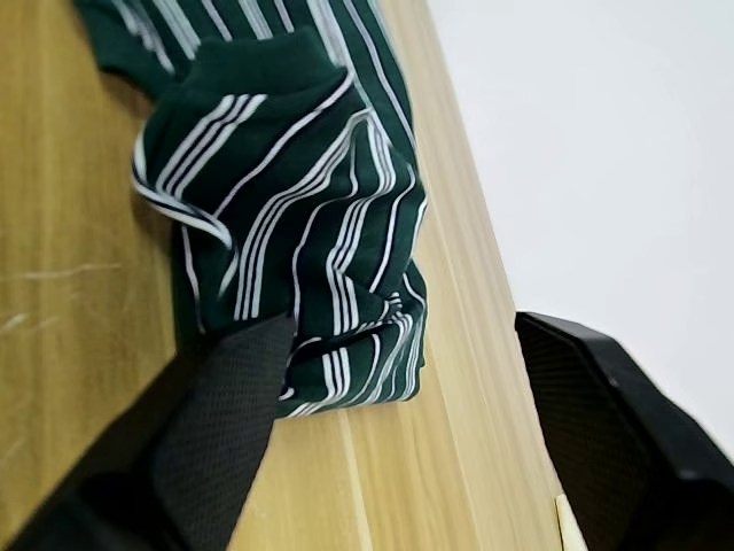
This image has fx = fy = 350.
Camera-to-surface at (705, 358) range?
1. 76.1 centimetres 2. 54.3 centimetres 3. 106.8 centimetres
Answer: 2
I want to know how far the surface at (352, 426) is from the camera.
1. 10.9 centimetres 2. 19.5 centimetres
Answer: 2
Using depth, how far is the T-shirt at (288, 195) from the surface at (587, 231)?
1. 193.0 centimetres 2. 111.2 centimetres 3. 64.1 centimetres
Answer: 3
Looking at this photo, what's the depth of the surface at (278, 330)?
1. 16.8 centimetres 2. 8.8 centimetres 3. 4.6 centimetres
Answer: 2
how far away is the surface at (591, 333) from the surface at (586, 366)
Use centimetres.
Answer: 1.0 centimetres.
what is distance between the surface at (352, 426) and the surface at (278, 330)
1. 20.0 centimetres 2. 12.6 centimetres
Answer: 2
